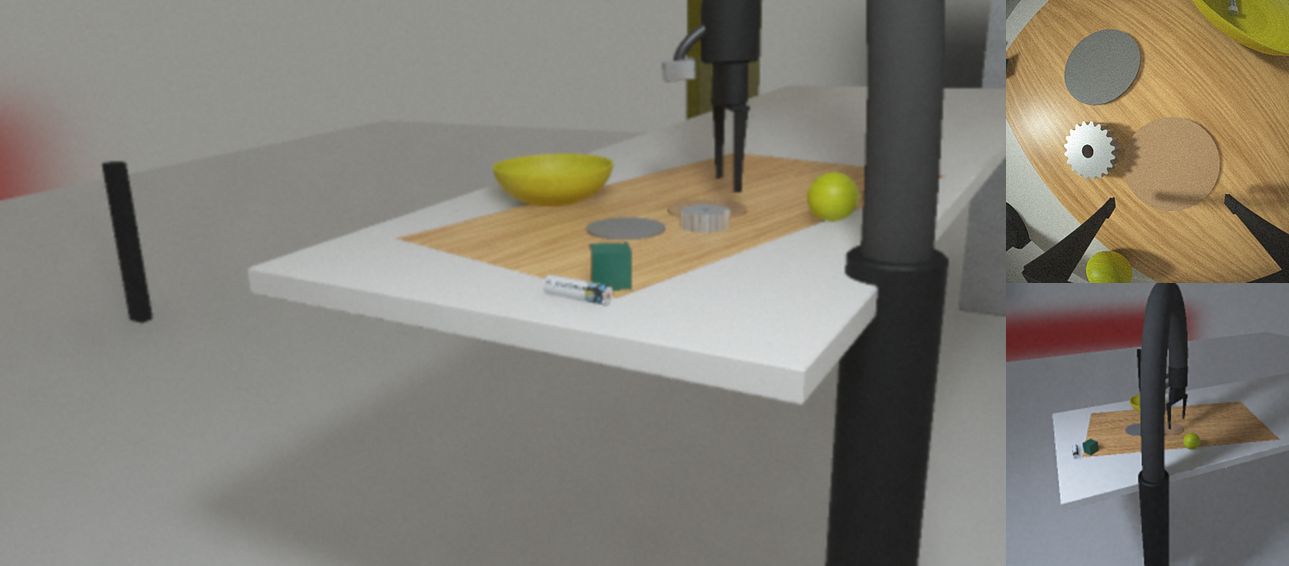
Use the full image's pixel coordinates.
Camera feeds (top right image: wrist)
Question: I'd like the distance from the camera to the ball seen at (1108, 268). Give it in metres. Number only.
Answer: 0.134

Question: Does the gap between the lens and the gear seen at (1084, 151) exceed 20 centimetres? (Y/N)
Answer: N

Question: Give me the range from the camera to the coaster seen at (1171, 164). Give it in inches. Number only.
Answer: 6.1

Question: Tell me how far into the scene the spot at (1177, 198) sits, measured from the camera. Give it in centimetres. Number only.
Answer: 15.8

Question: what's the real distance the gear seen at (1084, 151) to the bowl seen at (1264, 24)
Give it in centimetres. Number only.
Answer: 26.1

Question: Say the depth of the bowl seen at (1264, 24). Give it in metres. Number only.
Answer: 0.129

